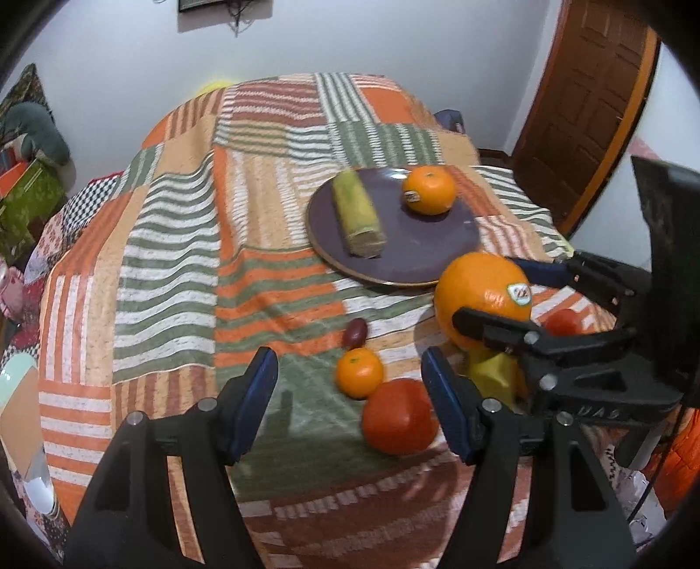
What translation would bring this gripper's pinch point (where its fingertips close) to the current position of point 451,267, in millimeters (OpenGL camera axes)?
(64, 44, -32)

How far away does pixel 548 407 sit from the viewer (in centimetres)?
7.7

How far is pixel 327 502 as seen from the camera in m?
0.12

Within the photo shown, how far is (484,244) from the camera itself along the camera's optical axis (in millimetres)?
289

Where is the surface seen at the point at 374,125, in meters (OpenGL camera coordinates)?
(0.045, 0.298, -0.448)

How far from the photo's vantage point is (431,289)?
0.788 feet

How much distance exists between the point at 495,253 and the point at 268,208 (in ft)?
0.89

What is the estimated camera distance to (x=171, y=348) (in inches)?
6.82

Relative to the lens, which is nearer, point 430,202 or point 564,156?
point 430,202

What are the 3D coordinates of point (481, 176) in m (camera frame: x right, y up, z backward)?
(0.218, 0.177, -0.388)

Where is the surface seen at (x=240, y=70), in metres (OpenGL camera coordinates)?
(-0.494, 0.948, -0.850)

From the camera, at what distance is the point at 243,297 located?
22.1 centimetres

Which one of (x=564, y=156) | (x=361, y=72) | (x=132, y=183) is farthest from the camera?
(x=564, y=156)

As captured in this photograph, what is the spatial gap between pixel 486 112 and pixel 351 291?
79.09 inches

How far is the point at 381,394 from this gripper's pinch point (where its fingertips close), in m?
0.04

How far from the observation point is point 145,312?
0.20 metres

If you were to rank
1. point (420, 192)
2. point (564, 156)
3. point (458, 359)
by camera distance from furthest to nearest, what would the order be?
1. point (564, 156)
2. point (420, 192)
3. point (458, 359)

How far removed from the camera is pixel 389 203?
1.015 ft

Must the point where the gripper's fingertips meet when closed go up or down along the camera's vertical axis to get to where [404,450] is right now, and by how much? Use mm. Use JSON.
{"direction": "down", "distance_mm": 60}

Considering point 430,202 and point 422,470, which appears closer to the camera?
point 422,470

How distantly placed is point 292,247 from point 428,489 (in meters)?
0.24

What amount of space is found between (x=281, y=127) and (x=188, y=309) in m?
0.35

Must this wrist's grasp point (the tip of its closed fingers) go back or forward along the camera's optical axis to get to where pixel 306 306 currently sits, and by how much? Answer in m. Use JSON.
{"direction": "forward", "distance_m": 0.084}

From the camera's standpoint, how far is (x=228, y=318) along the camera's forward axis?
212 mm

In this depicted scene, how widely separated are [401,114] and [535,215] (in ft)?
1.12

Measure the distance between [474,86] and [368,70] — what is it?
780 mm
